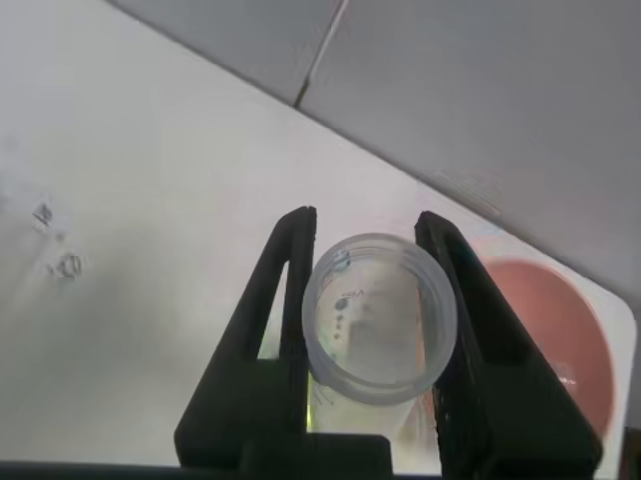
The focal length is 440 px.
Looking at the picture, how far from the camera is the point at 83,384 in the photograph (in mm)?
269

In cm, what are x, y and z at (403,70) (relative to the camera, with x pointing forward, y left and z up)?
(28.3, -5.5, 11.1)

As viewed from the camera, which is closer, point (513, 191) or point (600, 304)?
point (513, 191)

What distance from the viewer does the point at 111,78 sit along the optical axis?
0.33m

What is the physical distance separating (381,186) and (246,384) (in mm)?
309

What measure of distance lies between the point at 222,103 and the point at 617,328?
0.42 meters

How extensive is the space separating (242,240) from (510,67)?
0.21 metres

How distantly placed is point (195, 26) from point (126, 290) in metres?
0.20

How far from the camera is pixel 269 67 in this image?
33.5 centimetres

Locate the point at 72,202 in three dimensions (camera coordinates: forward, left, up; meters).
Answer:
(0.295, 0.167, 0.026)

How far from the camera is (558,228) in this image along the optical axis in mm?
364

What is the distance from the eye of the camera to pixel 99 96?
0.32 metres

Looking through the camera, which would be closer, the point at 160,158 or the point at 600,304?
the point at 160,158

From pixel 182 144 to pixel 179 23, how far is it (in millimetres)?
93

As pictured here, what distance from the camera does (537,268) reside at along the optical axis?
1.004ft

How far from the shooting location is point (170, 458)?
272 mm

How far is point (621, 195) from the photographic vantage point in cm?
30.2

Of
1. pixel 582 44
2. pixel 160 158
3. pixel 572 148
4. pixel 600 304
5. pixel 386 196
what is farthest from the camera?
pixel 600 304

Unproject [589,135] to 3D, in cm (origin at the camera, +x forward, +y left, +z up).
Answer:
(26.8, -16.9, 6.6)

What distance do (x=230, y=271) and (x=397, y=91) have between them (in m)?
0.17

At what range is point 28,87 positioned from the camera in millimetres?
307

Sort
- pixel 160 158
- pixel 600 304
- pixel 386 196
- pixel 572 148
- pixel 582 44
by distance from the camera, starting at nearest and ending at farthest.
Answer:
1. pixel 582 44
2. pixel 572 148
3. pixel 160 158
4. pixel 386 196
5. pixel 600 304

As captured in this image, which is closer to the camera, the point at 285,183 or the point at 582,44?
the point at 582,44
